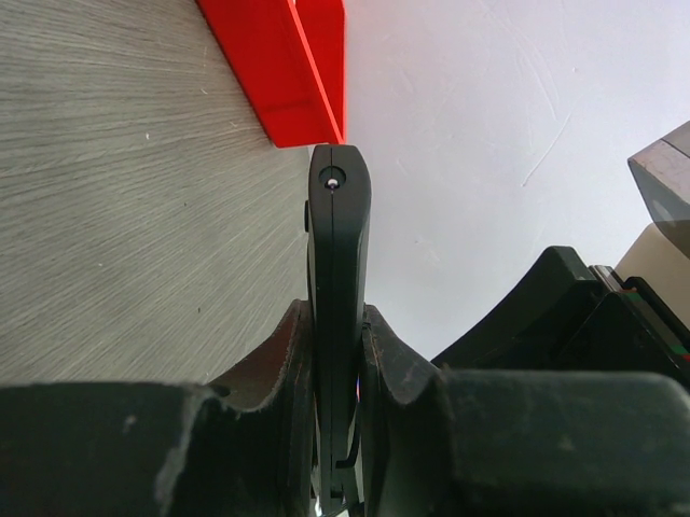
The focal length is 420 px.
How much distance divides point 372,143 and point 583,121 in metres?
0.305

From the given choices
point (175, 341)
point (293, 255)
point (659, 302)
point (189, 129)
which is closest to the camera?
point (659, 302)

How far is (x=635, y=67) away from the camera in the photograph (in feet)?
1.856

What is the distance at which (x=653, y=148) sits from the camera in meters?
0.122

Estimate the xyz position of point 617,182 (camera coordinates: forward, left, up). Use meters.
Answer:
(0.624, -0.404, 0.117)

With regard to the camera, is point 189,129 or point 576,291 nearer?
point 576,291

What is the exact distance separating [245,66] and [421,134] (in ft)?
1.085

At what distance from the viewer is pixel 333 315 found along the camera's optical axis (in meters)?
0.097

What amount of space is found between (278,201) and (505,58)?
0.386 metres

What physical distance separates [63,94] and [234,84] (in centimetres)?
21.3

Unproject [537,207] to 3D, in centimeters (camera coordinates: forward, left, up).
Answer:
(65.5, -29.8, 8.3)

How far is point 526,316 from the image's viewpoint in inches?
6.51

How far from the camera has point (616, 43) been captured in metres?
0.560

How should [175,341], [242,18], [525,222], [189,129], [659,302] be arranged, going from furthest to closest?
1. [525,222]
2. [242,18]
3. [189,129]
4. [175,341]
5. [659,302]

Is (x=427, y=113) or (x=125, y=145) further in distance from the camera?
(x=427, y=113)

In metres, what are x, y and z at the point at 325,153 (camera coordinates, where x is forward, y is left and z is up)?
(0.095, 0.005, 0.024)

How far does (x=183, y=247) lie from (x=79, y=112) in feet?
0.326

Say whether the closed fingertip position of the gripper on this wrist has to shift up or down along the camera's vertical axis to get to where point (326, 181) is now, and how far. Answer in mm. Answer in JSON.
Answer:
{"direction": "up", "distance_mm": 35}

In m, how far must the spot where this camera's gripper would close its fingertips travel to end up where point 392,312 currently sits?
0.622

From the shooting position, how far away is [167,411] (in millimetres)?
33

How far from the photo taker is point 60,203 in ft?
0.618

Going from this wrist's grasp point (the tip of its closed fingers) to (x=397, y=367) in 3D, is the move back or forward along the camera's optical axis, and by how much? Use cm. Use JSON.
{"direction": "back", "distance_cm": 6.2}

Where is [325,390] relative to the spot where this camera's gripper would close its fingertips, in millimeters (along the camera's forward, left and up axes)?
(-38, 2, -16)

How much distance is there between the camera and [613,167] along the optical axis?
2.024ft

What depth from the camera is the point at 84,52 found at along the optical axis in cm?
21.3

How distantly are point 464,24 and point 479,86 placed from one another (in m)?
0.085

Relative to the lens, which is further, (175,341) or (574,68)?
(574,68)
